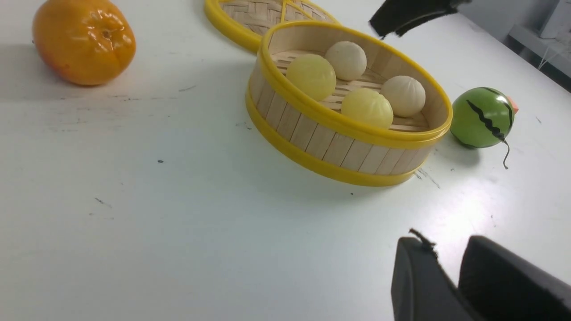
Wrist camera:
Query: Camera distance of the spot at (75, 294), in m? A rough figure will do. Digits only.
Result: 0.23
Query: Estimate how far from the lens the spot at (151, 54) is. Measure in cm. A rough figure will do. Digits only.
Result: 45
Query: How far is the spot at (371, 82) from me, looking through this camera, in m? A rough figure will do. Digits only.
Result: 0.51
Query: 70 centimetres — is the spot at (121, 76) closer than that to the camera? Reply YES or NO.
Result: YES
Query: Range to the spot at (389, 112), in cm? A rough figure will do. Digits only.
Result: 42
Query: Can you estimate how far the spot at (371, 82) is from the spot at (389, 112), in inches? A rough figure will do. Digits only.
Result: 4
